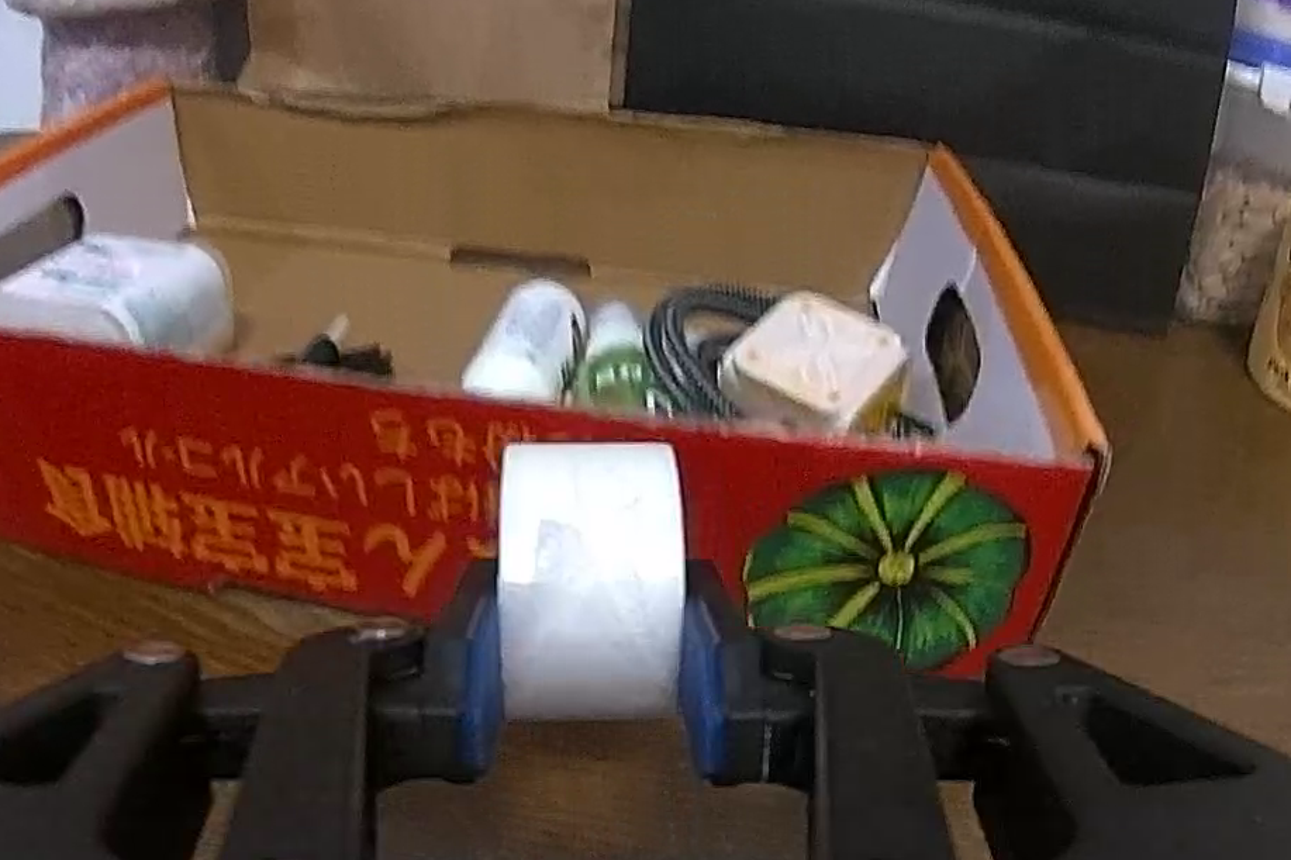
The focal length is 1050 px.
from the camera's view, the box at (252, 462) is, relative to the white tape roll, on the left.
Moving the box at (252, 462) over to the beige cube at (815, 370) requires a horizontal shift in the frame to the right.
Pushing the beige cube at (815, 370) to the white tape roll moves it, in depth from the camera, closer
Sliding the beige cube at (815, 370) over to the white tape roll would move it in the image in this vertical direction: down.
